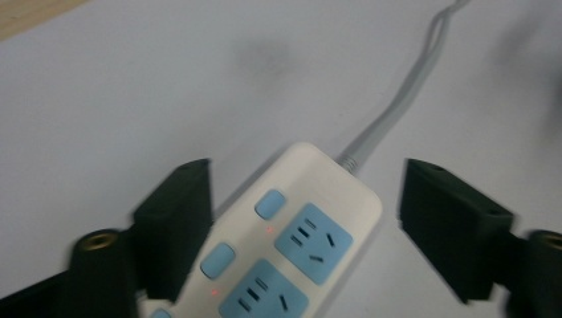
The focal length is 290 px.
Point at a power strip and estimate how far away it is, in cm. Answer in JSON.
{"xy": [289, 235], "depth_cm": 16.0}
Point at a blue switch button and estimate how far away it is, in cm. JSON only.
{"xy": [219, 259], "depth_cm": 15.1}
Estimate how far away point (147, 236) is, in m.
0.07
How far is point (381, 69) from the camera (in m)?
0.27
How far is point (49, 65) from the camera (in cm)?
22.4
